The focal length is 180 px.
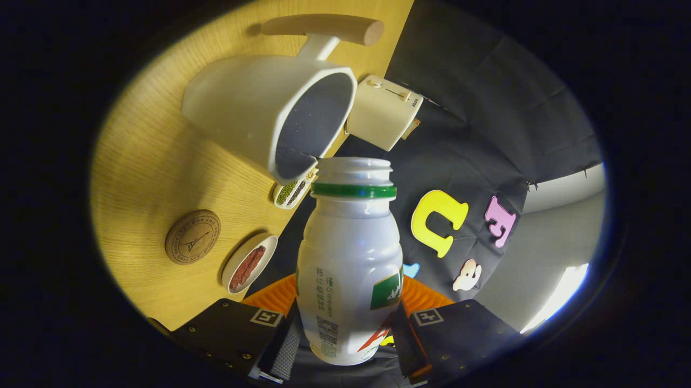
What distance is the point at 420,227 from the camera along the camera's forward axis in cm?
68.7

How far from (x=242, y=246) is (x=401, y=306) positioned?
0.871ft

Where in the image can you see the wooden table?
[156,156]

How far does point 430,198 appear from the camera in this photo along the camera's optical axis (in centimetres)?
69.0

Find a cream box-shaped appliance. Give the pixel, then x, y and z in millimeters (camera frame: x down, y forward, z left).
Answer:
(383, 110), at (-215, 317, -72)

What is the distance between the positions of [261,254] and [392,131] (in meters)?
0.424

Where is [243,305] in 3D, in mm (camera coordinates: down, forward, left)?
(62, 63, 54)

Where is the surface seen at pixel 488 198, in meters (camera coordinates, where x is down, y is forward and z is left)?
(-0.015, 0.690, -0.702)

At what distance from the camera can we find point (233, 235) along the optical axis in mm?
227

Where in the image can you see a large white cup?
(270, 113)

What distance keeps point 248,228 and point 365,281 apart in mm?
272

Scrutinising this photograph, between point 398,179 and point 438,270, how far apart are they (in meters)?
0.517

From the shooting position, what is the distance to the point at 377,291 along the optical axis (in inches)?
2.75

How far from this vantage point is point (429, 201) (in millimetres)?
690

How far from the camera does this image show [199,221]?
0.439 ft

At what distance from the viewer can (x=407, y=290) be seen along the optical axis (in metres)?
0.098

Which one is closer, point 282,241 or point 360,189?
point 360,189

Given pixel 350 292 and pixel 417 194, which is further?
pixel 417 194

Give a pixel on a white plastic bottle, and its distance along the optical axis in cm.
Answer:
[348, 258], 6.9 cm

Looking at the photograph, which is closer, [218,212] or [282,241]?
[218,212]

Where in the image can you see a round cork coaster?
(192, 236)

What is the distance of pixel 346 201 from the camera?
0.073 metres
